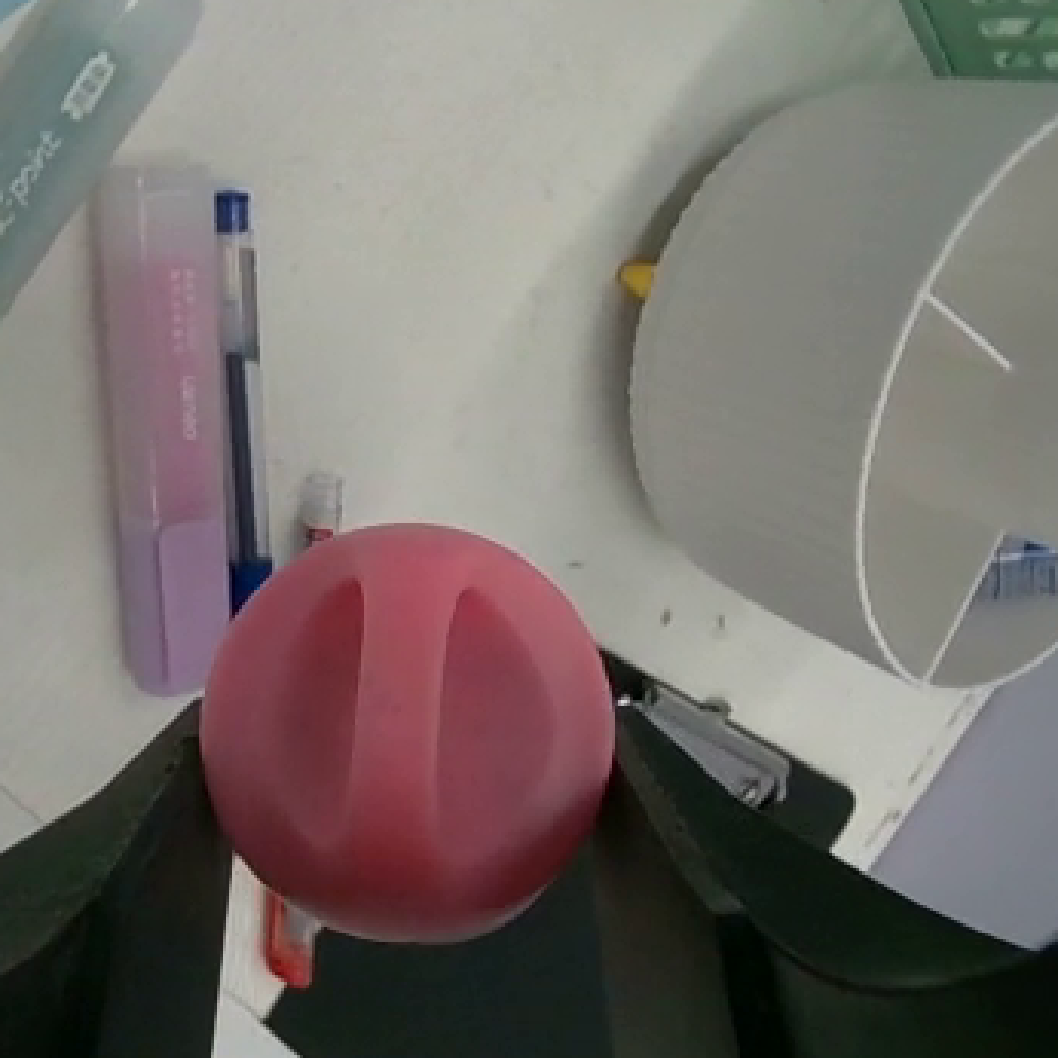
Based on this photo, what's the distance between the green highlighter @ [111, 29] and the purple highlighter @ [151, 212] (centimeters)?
3.4cm
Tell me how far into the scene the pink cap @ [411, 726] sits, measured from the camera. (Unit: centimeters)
10.8cm
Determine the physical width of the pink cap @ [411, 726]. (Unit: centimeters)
4.1cm
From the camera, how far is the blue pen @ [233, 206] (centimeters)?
24.9cm
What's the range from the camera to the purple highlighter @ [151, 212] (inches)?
9.3in
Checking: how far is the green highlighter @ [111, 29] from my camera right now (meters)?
0.220m
